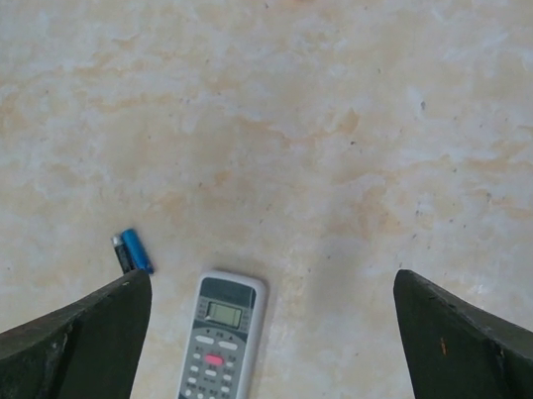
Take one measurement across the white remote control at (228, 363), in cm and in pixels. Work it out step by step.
Actual size ≈ 5.2 cm
Opposite edges: (186, 355), (252, 368)
Size in pixels = √((252 − 186)² + (368 − 355)²) = 67 px
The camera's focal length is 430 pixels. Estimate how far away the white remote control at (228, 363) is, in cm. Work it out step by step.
Distance = focal length × actual size / size in pixels = 430 × 5.2 / 67 = 33.4 cm
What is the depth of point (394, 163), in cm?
32.9
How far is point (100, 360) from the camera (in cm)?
10.5
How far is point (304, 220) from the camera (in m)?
0.339
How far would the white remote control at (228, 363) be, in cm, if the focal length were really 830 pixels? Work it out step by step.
Distance = focal length × actual size / size in pixels = 830 × 5.2 / 67 = 64.4 cm
